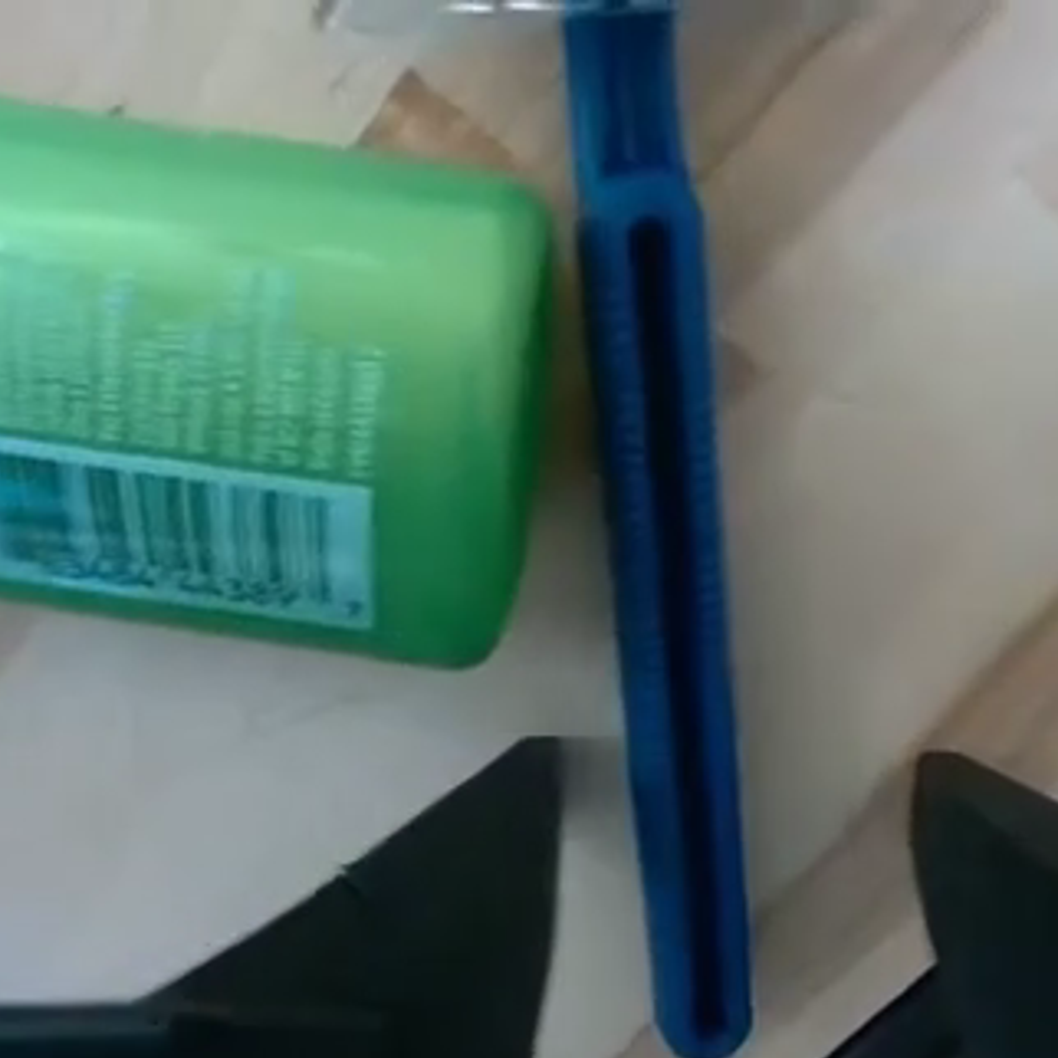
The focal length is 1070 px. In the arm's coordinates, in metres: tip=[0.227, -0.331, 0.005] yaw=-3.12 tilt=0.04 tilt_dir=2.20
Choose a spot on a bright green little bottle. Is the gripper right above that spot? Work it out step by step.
Bright green little bottle: pixel (41, 363)
Where the gripper would land: (738, 787)
Error right in the image ≈ -0.050 m
Error up in the image ≈ 0.048 m
Image right, in the arm's axes = (cos(yaw), sin(yaw)) = (cos(-3.12), sin(-3.12)) = (-1.000, -0.022)
Image up, in the arm's axes = (-sin(yaw), cos(yaw)) = (0.022, -1.000)
Move = error right × image right + error up × image up = -0.050 × (-1.000, -0.022) + 0.048 × (0.022, -1.000) = (0.051, -0.047) m
New position = tip + move = (0.227, -0.331) + (0.051, -0.047) = (0.278, -0.378) m
Length of the move = √(0.051² + (-0.047)²) = 0.069 m
Lined up (within 0.02 m)? 0.069 ≥ 0.02, so no
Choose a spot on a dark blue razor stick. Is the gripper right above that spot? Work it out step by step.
Dark blue razor stick: pixel (665, 593)
Where the gripper would land: (738, 787)
Error right in the image ≈ -0.008 m
Error up in the image ≈ 0.026 m
Image right, in the arm's axes = (cos(yaw), sin(yaw)) = (cos(-3.12), sin(-3.12)) = (-1.000, -0.022)
Image up, in the arm's axes = (-sin(yaw), cos(yaw)) = (0.022, -1.000)
Move = error right × image right + error up × image up = -0.008 × (-1.000, -0.022) + 0.026 × (0.022, -1.000) = (0.009, -0.026) m
New position = tip + move = (0.227, -0.331) + (0.009, -0.026) = (0.236, -0.357) m
Length of the move = √(0.009² + (-0.026)²) = 0.028 m
Lined up (within 0.02 m)? 0.028 ≥ 0.02, so no
